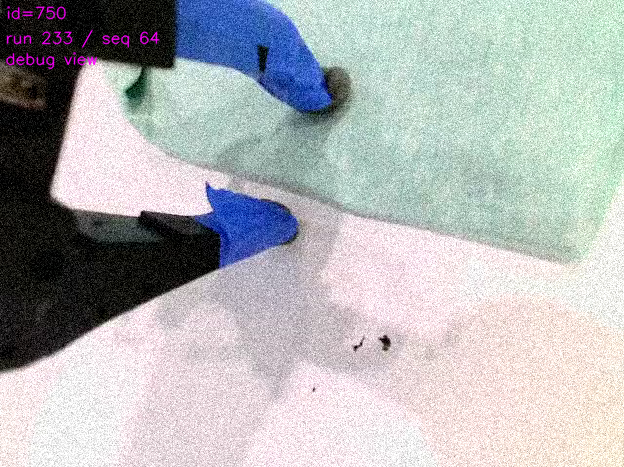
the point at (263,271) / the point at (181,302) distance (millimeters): 40
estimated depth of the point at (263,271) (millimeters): 148
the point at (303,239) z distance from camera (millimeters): 144
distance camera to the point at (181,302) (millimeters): 163
